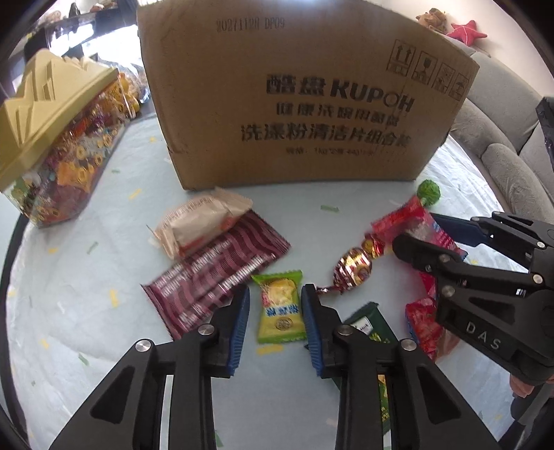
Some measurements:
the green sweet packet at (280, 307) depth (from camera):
11.1 cm
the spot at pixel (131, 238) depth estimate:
14.2 cm
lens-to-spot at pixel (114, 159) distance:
19.6 cm
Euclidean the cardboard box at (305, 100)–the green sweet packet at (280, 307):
12.0 cm
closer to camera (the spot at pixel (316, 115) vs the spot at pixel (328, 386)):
the spot at pixel (328, 386)
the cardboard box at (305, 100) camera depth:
11.1 cm
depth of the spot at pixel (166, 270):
12.5 cm
